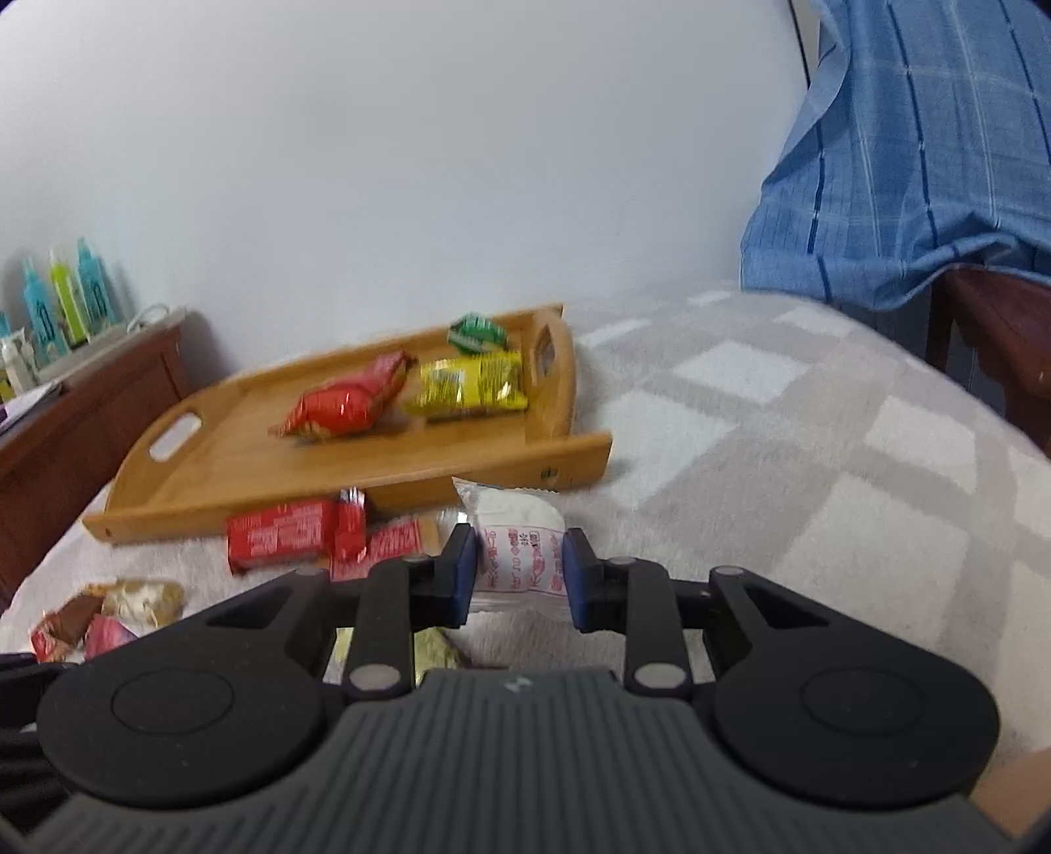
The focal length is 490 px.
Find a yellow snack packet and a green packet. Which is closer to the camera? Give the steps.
Yellow snack packet: at (483, 383), depth ≈ 30.1 cm
Green packet: at (472, 333), depth ≈ 37.7 cm
Depths: 30.1 < 37.7
Answer: yellow snack packet
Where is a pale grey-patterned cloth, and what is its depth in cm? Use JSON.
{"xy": [779, 440], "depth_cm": 24.5}
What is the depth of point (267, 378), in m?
0.47
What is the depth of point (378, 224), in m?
0.64
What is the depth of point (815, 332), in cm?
38.1
